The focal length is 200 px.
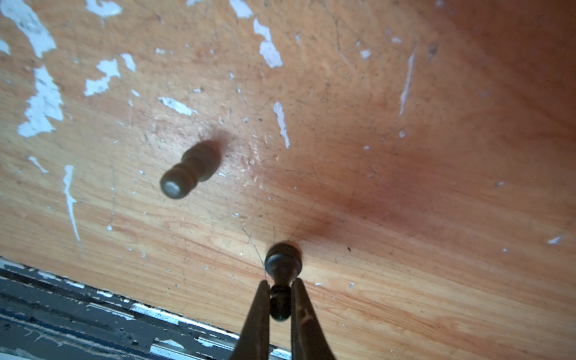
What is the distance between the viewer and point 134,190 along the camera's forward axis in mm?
108

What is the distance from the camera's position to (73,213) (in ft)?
0.384

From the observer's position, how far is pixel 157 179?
105 mm

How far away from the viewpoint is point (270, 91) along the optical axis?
84 mm

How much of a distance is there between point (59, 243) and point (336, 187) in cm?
17.3

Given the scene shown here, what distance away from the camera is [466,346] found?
0.456 ft

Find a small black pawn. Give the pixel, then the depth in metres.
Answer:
[283,261], 0.110 metres

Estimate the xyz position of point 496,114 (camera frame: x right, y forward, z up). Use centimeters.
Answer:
(8.8, 8.2, 2.3)

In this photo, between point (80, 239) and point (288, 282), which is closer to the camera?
point (288, 282)

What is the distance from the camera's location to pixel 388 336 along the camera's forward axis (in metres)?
0.141

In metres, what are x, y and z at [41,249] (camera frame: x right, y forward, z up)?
(-0.155, 0.130, -0.045)

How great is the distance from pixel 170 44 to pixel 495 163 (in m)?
0.146

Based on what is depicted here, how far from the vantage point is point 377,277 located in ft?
0.395

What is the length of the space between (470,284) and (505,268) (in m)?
0.019

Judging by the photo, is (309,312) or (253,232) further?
(253,232)

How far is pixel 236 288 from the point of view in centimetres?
13.3

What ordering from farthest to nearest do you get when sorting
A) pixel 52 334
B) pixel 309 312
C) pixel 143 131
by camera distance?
pixel 52 334 → pixel 143 131 → pixel 309 312

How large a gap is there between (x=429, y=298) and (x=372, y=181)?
0.286 ft
